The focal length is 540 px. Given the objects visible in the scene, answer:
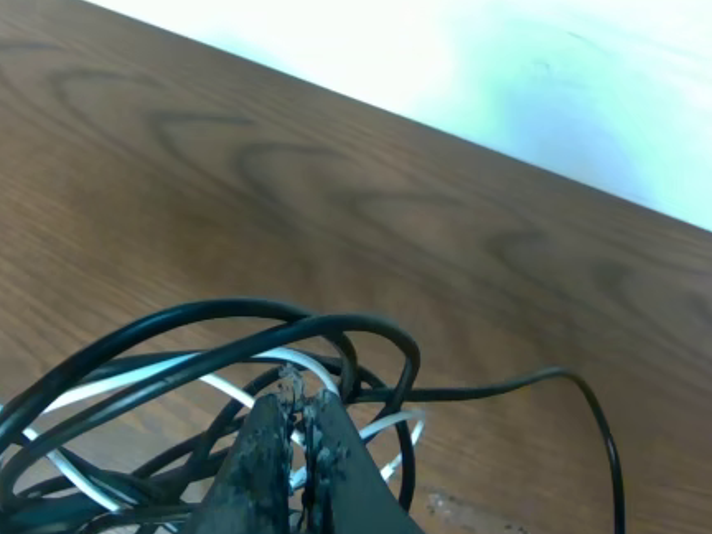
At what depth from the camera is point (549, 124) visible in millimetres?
468

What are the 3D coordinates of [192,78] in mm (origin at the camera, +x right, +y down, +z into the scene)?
(-163, -188, 511)

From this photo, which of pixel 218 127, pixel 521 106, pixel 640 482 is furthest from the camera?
pixel 218 127

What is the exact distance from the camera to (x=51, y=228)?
43.5 centimetres

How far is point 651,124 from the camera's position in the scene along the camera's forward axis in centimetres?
43.4

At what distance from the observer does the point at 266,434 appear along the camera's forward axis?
77mm

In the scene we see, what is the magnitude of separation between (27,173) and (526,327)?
1.499ft

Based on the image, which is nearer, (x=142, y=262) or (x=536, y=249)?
(x=142, y=262)

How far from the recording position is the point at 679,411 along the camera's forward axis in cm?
45.0

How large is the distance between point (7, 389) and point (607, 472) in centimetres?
45.9

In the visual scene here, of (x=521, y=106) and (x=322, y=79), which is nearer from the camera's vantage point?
(x=521, y=106)

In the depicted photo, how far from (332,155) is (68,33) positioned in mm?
308

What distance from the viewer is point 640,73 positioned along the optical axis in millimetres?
399

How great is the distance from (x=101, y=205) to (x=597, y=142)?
428 mm

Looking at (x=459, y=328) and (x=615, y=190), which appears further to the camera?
(x=615, y=190)

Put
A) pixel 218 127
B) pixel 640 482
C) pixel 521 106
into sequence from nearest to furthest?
pixel 640 482 → pixel 521 106 → pixel 218 127

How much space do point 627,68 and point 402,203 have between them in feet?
0.632

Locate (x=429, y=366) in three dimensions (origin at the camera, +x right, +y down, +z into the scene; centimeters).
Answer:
(5.6, 7.9, 43.6)

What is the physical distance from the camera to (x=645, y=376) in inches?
17.98

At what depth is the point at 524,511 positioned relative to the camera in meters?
0.406

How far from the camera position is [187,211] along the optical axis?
45.8 cm

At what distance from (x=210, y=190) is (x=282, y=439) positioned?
42.0 cm

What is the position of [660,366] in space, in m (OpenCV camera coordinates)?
(0.240, 0.079, 0.461)
